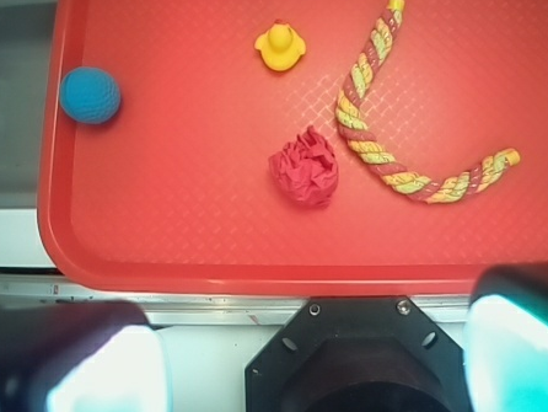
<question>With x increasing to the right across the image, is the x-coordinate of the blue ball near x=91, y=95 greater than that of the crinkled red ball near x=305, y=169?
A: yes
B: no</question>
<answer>B</answer>
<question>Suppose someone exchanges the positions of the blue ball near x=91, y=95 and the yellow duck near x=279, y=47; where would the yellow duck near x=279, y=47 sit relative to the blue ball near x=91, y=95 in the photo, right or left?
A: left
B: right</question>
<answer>A</answer>
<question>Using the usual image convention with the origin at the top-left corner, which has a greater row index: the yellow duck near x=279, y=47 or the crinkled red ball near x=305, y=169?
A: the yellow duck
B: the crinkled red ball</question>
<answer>B</answer>
